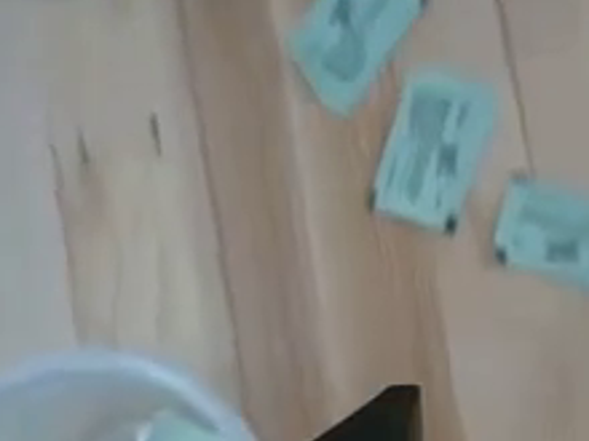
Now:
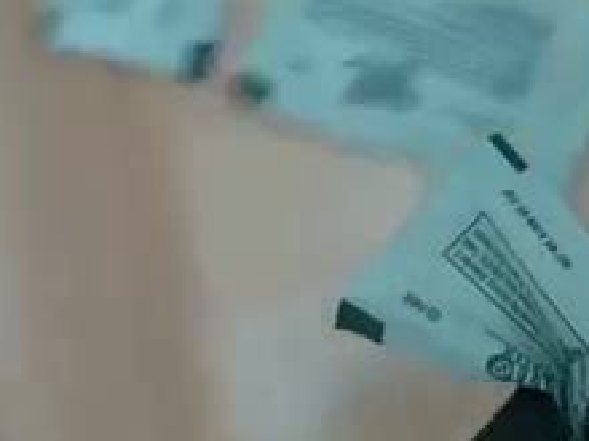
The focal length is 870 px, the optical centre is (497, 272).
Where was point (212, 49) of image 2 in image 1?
[457, 219]
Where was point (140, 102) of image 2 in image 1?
[419, 240]
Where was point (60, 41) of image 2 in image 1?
[378, 206]
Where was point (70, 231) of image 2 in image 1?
[378, 298]
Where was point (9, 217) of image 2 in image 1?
[344, 289]
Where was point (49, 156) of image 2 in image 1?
[368, 261]
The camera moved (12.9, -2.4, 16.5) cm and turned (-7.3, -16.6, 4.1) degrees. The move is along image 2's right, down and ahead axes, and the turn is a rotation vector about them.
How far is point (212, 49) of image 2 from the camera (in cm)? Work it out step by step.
Same point in image 1: (457, 219)
Lens distortion: small
Without the rotation = (457, 219) rotated by (7.3, 16.6, -4.1) degrees = (707, 96)
Parallax in x = 707 − 212 = 495 px
Pixels from centre = 707 − 497 = 210 px
Depth = (focal length × move right − pixels from centre × move ahead) ÷ parallax = (870 × 12.9 − 210 × 16.5) ÷ 495 = (11223 − 3465) ÷ 495 = 7758 ÷ 495 = 15.7 cm
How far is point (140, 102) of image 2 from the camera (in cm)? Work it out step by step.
Same point in image 1: (419, 240)
Lens distortion: small
Without the rotation = (419, 240) rotated by (7.3, 16.6, -4.1) degrees = (668, 122)
Parallax in x = 668 − 140 = 528 px
Pixels from centre = 668 − 497 = 171 px
Depth = (focal length × move right − pixels from centre × move ahead) ÷ parallax = (870 × 12.9 − 171 × 16.5) ÷ 528 = (11223 − 2821.5) ÷ 528 = 8401.5 ÷ 528 = 15.9 cm
